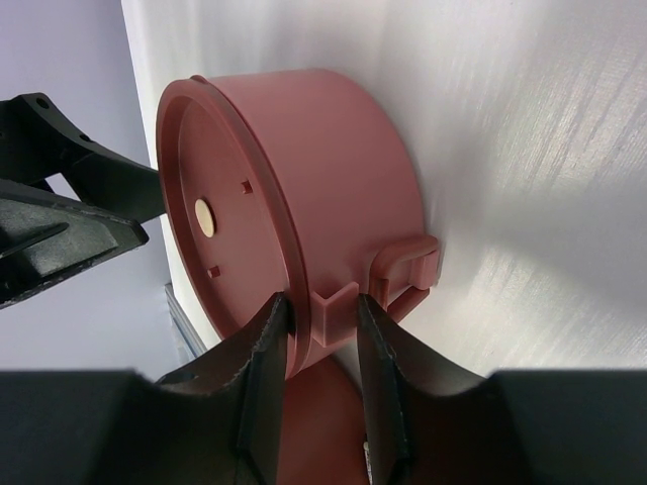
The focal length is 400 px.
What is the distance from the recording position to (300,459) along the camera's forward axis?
0.219 metres

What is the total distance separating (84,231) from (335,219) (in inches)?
5.32

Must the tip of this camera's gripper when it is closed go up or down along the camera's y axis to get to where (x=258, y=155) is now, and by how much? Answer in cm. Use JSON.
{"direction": "up", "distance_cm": 5.0}

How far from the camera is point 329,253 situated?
0.446 feet

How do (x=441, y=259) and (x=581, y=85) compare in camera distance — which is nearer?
(x=581, y=85)

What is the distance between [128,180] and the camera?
25.4 cm

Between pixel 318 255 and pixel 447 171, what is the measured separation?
6.2 cm

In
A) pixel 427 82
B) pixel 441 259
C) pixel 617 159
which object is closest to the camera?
pixel 617 159

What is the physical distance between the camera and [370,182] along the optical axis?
0.481 feet

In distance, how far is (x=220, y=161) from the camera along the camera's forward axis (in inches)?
6.73

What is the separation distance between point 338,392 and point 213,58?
9.70 inches

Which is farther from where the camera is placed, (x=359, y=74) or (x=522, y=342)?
(x=359, y=74)

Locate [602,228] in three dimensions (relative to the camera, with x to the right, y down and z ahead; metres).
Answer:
(0.081, -0.005, 0.116)

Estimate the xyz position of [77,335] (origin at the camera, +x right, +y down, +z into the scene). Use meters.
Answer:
(-0.427, 0.152, 0.669)

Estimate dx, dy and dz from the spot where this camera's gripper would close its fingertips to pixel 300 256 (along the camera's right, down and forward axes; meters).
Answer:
(-0.007, -0.016, -0.018)

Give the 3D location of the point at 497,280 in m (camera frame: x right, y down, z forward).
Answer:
(0.065, 0.013, 0.150)

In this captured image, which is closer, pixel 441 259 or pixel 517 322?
pixel 517 322

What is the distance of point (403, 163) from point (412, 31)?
0.048 m

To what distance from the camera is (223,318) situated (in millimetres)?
233

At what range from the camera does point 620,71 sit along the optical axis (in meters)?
0.101

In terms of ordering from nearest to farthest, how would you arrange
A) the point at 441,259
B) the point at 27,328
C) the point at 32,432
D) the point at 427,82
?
the point at 32,432, the point at 427,82, the point at 441,259, the point at 27,328

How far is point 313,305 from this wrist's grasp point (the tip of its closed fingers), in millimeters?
16

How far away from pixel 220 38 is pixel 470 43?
194 mm

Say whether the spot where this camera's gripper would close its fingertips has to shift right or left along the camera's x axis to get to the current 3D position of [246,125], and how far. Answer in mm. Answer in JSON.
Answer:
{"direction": "left", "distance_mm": 26}

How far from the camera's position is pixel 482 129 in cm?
13.6

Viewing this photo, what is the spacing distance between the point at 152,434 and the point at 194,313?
23.58 inches

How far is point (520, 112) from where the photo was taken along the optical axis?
0.124 metres
